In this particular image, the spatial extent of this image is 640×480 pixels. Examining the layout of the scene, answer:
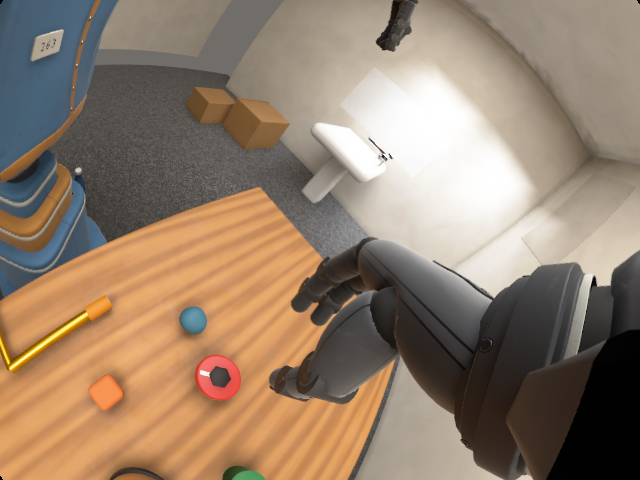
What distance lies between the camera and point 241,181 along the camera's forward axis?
1.77 m

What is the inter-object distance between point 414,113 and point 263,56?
1.95 meters

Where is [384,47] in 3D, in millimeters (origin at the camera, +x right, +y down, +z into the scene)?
(97, -290, 270)

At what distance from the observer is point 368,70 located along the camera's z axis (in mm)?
1923

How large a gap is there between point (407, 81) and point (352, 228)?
159.7 cm

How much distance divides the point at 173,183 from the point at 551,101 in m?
3.24

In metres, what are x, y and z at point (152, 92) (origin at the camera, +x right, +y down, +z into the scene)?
(-1.650, -1.453, 1.635)

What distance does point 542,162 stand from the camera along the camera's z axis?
1.48 metres

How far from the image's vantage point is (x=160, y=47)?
83.34 inches

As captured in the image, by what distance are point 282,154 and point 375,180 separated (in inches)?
40.35

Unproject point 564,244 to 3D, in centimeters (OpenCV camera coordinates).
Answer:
(167.6, 3.1, 102.8)

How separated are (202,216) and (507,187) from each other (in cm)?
243.9

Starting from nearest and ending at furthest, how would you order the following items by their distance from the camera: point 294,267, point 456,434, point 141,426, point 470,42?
point 141,426, point 294,267, point 456,434, point 470,42

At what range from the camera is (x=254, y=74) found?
7.995ft

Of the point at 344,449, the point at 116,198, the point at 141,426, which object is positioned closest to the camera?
the point at 141,426

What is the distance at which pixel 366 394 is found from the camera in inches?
17.31

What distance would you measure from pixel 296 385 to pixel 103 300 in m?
0.31

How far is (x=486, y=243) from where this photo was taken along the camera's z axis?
202.4 centimetres

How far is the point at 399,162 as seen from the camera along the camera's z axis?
85.23 inches

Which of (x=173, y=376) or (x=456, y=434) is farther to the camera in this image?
(x=456, y=434)

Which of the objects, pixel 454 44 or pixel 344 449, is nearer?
pixel 344 449

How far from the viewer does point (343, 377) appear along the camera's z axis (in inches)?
3.33

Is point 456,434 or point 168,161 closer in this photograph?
point 456,434
